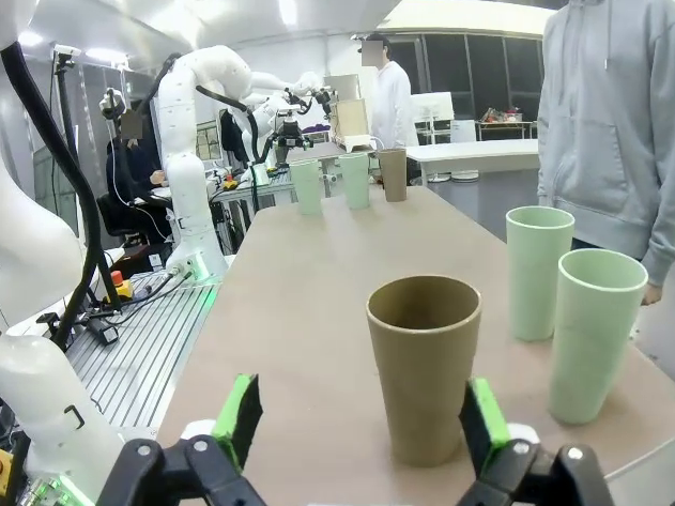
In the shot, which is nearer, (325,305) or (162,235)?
(325,305)

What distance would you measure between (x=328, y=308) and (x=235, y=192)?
6.740 feet

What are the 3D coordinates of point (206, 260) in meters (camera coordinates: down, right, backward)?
(0.022, -0.410, -1.182)

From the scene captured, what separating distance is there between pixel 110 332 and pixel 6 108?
3.221m

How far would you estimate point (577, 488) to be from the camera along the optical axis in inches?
2.56

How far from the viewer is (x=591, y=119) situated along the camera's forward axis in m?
0.667

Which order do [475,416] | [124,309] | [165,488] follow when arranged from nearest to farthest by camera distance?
[165,488]
[475,416]
[124,309]

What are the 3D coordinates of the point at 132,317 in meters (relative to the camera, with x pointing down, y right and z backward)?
(0.194, -0.631, -1.077)

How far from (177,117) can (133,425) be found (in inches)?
33.24

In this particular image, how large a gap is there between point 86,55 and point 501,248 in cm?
489.0

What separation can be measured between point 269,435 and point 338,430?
7.5 cm

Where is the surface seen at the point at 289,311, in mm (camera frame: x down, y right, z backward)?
(96, -79, -631)

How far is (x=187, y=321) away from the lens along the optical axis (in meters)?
0.995

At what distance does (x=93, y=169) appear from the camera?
12.022ft

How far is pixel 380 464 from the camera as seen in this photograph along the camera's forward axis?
0.309m

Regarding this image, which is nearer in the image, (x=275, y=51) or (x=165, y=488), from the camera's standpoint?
(x=165, y=488)

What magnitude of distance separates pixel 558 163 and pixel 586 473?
931mm

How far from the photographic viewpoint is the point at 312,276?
0.745m

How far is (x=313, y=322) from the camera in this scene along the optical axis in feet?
1.904

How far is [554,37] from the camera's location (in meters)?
0.752

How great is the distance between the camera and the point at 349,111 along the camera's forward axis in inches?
99.60

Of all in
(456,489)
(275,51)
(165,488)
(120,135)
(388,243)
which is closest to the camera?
(165,488)

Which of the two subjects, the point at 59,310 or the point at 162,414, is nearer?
the point at 162,414
